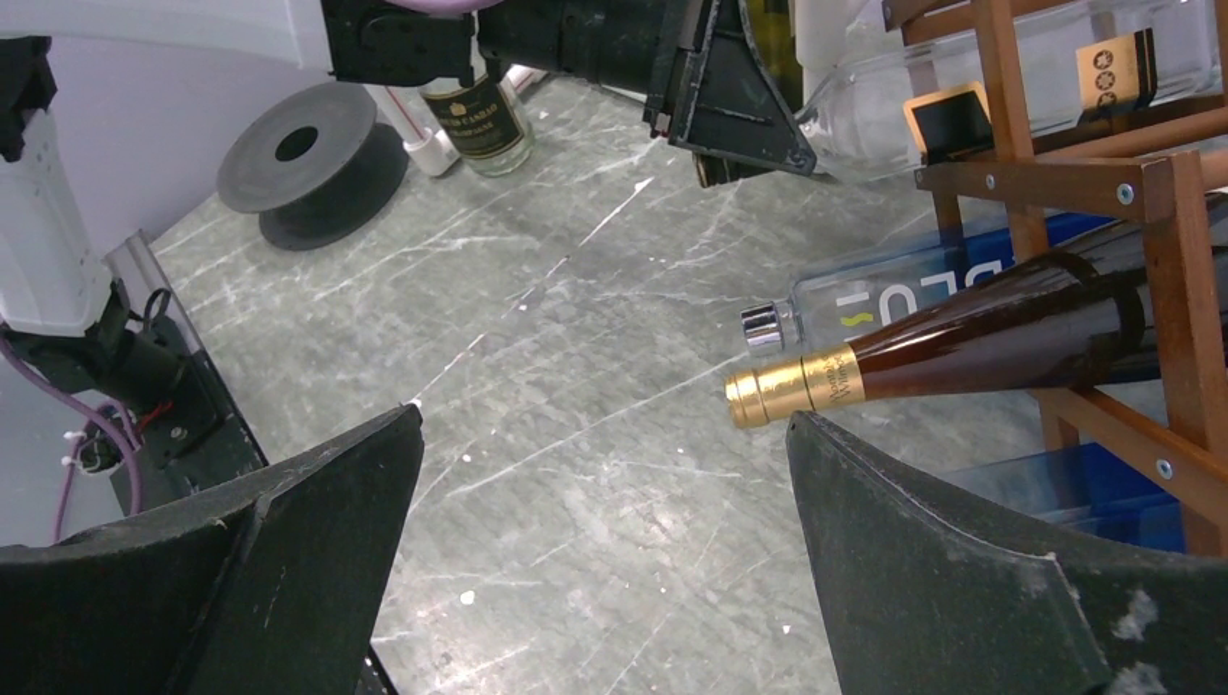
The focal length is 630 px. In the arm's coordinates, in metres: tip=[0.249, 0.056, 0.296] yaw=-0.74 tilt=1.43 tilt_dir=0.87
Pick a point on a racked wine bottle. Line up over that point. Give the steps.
Racked wine bottle: at (1050, 326)
Where the gripper would land: (745, 614)
Gap right in the picture ≈ 0.157 m
Gap up in the picture ≈ 0.085 m
Picture right, in the arm's axes = (cos(yaw), sin(yaw)) = (cos(-0.74), sin(-0.74)) = (0.738, -0.674)
Picture up, in the arm's axes = (-sin(yaw), cos(yaw)) = (0.674, 0.738)
Move = gap right * picture right + gap up * picture up = 0.157 * (0.738, -0.674) + 0.085 * (0.674, 0.738) = (0.173, -0.043) m
Target = tip + move = (0.249, 0.056) + (0.173, -0.043) = (0.422, 0.013) m
Distance to move = sqrt(0.173^2 + (-0.043)^2) = 0.178 m
Already lined up (within 0.02 m)? 0.178 >= 0.02, so no
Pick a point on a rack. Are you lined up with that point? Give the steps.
Rack: at (1089, 170)
Where the gripper would land: (745, 614)
Gap right in the picture ≈ 0.166 m
Gap up in the picture ≈ 0.116 m
Picture right, in the arm's axes = (cos(yaw), sin(yaw)) = (cos(-0.74), sin(-0.74)) = (0.738, -0.674)
Picture up, in the arm's axes = (-sin(yaw), cos(yaw)) = (0.674, 0.738)
Move = gap right * picture right + gap up * picture up = 0.166 * (0.738, -0.674) + 0.116 * (0.674, 0.738) = (0.201, -0.026) m
Target = tip + move = (0.249, 0.056) + (0.201, -0.026) = (0.450, 0.030) m
Distance to move = sqrt(0.201^2 + (-0.026)^2) = 0.203 m
Lined up (within 0.02 m)? 0.203 >= 0.02, so no
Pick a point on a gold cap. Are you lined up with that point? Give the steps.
Gold cap: at (811, 382)
Where the gripper would land: (745, 614)
Gap right in the picture ≈ 0.055 m
Gap up in the picture ≈ 0.076 m
Picture right, in the arm's axes = (cos(yaw), sin(yaw)) = (cos(-0.74), sin(-0.74)) = (0.738, -0.674)
Picture up, in the arm's axes = (-sin(yaw), cos(yaw)) = (0.674, 0.738)
Move = gap right * picture right + gap up * picture up = 0.055 * (0.738, -0.674) + 0.076 * (0.674, 0.738) = (0.092, 0.019) m
Target = tip + move = (0.249, 0.056) + (0.092, 0.019) = (0.341, 0.075) m
Distance to move = sqrt(0.092^2 + 0.019^2) = 0.094 m
Lined up (within 0.02 m)? 0.094 >= 0.02, so no
